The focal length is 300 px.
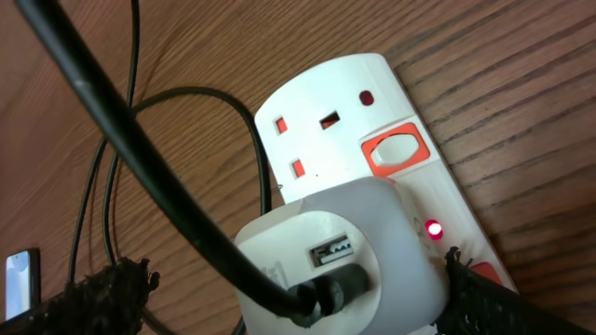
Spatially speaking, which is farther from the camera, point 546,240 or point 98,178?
point 98,178

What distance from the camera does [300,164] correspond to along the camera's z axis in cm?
13.3

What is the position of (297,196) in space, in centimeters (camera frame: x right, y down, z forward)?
(0.1, 1.3, 13.2)

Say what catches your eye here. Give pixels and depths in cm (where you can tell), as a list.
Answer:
- red light [433,228]
- white adapter [373,243]: 8.0 cm

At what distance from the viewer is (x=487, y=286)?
0.242 ft

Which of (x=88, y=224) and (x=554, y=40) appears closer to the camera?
(x=554, y=40)

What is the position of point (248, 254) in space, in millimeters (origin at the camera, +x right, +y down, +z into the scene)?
(-16, 30, 103)

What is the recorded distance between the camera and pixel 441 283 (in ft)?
0.268

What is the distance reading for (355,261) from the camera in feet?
0.267

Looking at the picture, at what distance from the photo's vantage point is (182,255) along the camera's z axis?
209mm

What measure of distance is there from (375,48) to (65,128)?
0.336 meters

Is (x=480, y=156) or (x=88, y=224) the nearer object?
(x=480, y=156)

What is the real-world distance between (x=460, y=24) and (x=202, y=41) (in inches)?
6.43

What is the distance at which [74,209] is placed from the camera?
0.298m

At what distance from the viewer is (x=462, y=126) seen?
0.404 ft

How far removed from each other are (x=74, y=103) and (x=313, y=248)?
13.38 inches

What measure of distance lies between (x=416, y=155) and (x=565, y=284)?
2.59 inches

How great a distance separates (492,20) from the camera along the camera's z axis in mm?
120
